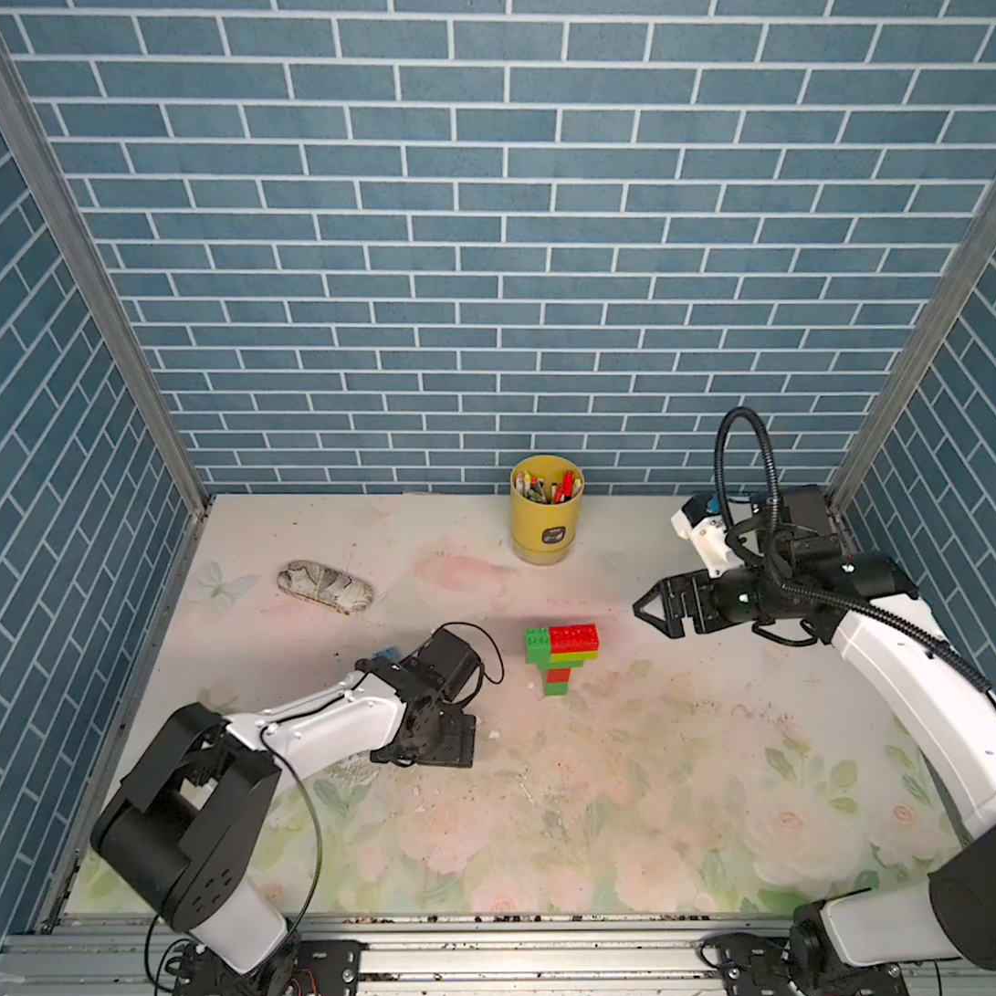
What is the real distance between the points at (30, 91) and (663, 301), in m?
0.822
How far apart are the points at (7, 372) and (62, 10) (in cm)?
39.0
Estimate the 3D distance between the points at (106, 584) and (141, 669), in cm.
15.7
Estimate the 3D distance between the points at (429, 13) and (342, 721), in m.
0.736
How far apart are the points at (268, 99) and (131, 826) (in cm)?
78.5
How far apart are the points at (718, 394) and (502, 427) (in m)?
0.361
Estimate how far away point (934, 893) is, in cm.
48.2
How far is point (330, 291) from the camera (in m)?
0.964
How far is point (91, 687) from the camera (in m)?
0.946
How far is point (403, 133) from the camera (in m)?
0.808
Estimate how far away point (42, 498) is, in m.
0.842
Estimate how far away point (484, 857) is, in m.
0.840
